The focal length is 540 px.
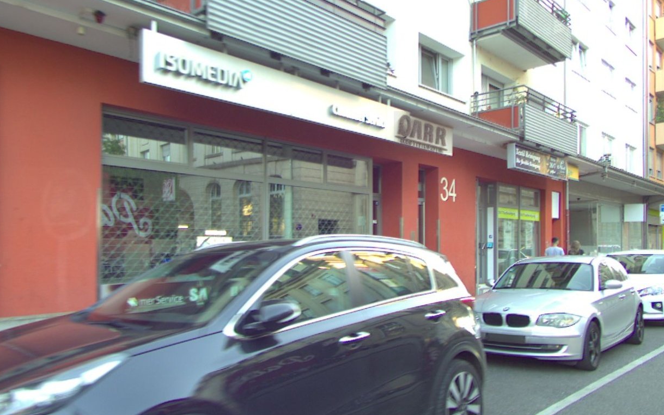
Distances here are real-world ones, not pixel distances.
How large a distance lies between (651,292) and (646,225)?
21.3 m

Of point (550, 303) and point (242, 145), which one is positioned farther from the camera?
point (242, 145)

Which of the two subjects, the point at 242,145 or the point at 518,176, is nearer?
the point at 242,145

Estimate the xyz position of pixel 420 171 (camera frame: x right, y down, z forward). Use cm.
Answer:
(218, -85, 1430)

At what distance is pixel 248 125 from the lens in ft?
29.5

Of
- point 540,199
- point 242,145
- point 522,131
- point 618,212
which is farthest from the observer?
point 618,212

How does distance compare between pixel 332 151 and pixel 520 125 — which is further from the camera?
pixel 520 125

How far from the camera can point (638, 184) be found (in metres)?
26.9

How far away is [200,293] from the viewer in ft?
11.6

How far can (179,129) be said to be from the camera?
29.2 feet

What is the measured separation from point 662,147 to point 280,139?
98.6ft

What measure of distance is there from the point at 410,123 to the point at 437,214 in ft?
13.2

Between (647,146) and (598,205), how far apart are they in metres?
4.47

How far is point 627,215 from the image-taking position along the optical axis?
89.9 ft

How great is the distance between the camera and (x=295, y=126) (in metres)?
9.88

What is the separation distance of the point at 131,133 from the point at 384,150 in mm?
5542

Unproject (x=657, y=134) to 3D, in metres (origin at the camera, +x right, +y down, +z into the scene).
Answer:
(17.12, -3.68, 32.14)

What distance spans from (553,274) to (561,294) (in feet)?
8.70

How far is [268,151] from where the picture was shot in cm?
951

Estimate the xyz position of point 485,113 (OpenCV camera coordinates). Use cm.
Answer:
(396, -238, 1529)

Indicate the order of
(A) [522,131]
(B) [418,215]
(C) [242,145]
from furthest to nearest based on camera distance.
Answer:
(A) [522,131] > (B) [418,215] > (C) [242,145]

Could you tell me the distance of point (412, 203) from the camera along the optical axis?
1295cm

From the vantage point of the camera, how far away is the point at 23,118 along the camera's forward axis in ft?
20.2
